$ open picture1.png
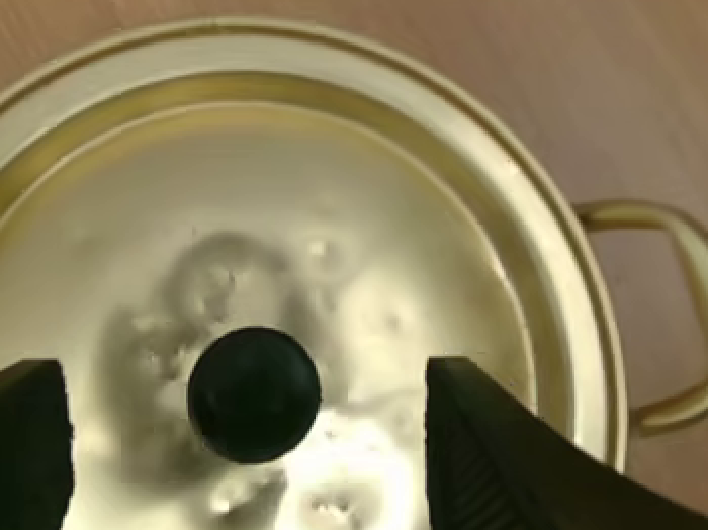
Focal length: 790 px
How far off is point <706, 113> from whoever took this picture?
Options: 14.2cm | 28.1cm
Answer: 28.1cm
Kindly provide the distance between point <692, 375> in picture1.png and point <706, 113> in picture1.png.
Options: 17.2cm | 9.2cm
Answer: 9.2cm
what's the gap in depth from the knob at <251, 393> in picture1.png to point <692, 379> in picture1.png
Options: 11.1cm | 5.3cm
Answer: 11.1cm
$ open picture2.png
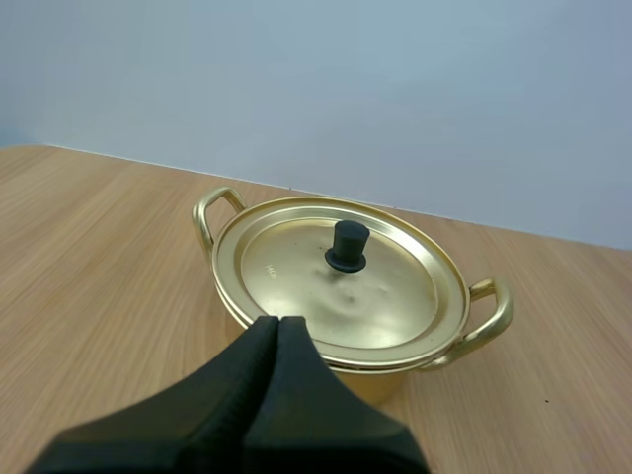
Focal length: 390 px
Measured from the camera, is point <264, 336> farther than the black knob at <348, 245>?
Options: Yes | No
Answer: No
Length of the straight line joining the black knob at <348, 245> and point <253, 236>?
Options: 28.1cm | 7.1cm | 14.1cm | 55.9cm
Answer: 7.1cm
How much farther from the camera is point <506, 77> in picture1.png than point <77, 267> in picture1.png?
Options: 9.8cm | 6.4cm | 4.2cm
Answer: 9.8cm
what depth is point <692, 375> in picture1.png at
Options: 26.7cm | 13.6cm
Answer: 26.7cm
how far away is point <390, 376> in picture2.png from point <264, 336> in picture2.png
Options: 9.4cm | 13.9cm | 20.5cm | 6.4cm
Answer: 13.9cm
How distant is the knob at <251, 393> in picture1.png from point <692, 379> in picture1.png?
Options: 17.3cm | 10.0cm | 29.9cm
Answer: 17.3cm
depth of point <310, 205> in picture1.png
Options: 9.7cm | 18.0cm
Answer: 18.0cm
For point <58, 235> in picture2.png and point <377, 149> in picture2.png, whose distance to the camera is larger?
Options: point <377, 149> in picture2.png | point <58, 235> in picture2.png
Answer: point <377, 149> in picture2.png
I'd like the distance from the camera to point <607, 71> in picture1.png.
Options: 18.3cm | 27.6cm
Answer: 27.6cm
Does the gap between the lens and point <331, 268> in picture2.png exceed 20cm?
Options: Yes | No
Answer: Yes
